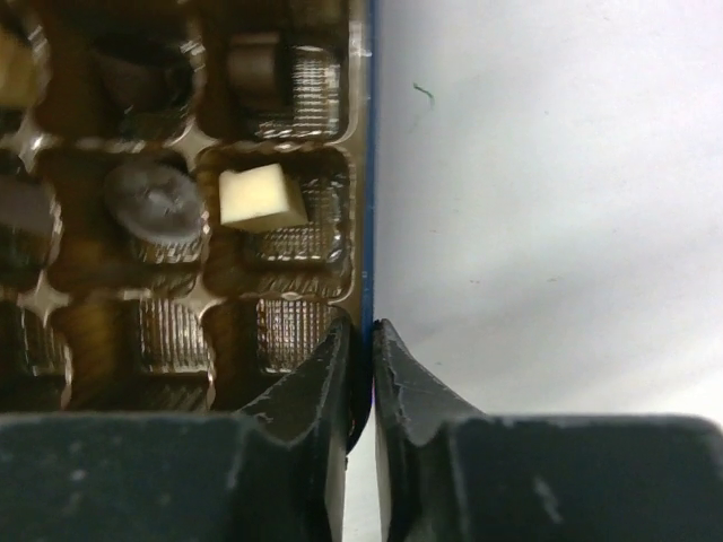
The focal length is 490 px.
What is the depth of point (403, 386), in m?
0.091
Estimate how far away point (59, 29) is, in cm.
14.7
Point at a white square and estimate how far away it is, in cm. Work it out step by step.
Pixel: (260, 194)
Opposite edges: (220, 204), (298, 194)
Size in pixels = sqrt((298 - 220)^2 + (204 - 194)^2) = 79 px
Physical size: about 2.5 cm
Distance from the camera = focal length * physical size / size in pixels = 490 * 2.5 / 79 = 15.5 cm
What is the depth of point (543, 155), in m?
0.183
